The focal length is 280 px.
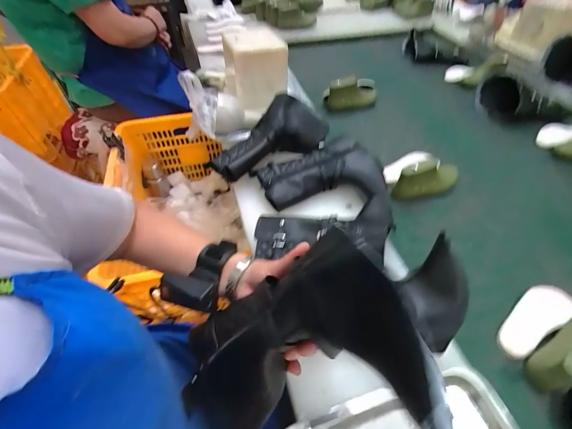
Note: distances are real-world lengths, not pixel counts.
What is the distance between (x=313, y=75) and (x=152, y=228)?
3.858ft

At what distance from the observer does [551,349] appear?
42.5cm

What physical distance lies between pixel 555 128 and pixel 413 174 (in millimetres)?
570

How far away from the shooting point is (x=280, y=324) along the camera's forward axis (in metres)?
0.214

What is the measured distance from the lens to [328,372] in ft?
1.260

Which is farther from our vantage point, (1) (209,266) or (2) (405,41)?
(2) (405,41)

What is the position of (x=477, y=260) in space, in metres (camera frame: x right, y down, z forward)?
(0.369, 0.089, 0.544)

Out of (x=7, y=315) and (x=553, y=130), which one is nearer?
(x=7, y=315)

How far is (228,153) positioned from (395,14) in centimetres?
139.5

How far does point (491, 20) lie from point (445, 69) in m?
0.453

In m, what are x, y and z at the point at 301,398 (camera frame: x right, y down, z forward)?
(0.020, 0.240, 0.368)

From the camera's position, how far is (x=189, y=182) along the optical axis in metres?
1.112

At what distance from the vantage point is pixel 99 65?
868 millimetres

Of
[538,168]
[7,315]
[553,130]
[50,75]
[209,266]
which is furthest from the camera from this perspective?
[50,75]

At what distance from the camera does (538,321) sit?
472 millimetres

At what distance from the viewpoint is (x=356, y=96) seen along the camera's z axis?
870mm

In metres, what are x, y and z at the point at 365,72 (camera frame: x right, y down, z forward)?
(0.354, -0.634, 1.258)

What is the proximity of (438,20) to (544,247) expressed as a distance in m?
1.284

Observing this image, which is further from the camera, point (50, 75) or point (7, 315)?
point (50, 75)

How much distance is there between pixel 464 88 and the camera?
100.2cm

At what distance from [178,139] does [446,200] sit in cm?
85.6

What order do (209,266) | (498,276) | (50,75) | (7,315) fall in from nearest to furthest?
(7,315) < (209,266) < (498,276) < (50,75)

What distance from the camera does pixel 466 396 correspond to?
1.170 ft
